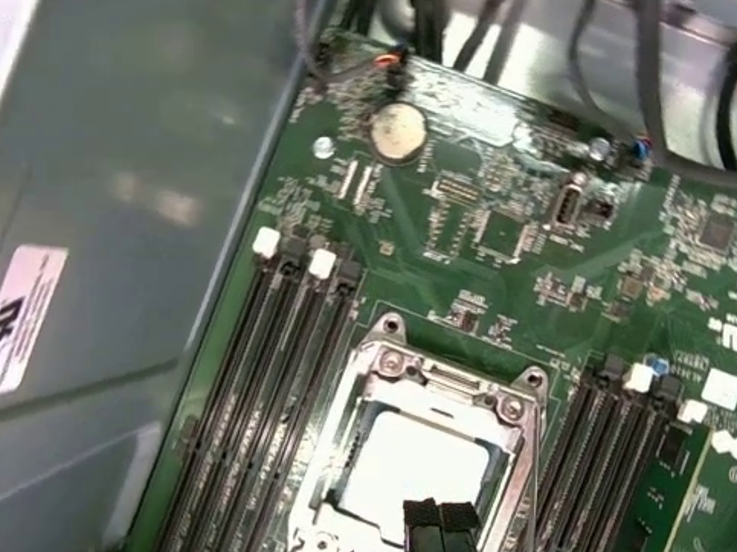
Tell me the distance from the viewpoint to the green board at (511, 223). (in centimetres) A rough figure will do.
It's about 22 cm away.
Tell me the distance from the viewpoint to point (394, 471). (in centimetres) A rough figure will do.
It's about 21 cm away.
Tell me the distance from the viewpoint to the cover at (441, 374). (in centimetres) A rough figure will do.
It's about 21 cm away.
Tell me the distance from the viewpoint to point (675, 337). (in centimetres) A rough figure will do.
It's about 21 cm away.
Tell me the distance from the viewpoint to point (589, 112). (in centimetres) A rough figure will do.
It's about 23 cm away.
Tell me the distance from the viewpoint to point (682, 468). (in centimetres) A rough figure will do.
It's about 19 cm away.
